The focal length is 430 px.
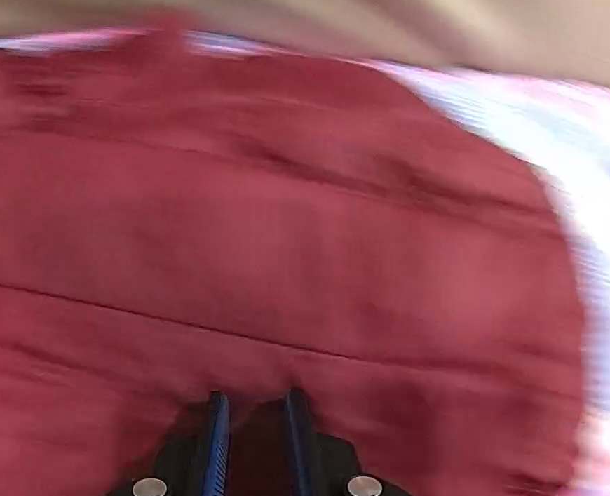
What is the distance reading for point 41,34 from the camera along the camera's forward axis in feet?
1.019

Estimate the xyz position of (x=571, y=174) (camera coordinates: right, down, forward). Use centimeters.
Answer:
(17.8, -5.3, 24.8)

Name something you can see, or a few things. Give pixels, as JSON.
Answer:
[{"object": "jacket", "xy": [151, 249]}]

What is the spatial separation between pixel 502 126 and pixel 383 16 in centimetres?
13.2

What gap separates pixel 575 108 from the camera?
29.0 cm

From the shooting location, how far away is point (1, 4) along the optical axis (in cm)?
27.8

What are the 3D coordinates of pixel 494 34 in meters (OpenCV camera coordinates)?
(0.166, -0.186, 0.317)

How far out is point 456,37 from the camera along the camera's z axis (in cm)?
32.4

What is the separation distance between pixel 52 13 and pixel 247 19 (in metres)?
0.176

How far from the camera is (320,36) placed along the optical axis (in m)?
0.332

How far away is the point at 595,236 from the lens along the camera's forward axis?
21.9 centimetres

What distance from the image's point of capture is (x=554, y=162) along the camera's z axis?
0.253m

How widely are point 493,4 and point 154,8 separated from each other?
10.90 inches

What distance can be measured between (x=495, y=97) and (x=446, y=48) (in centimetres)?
7.5

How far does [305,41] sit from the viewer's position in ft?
1.101
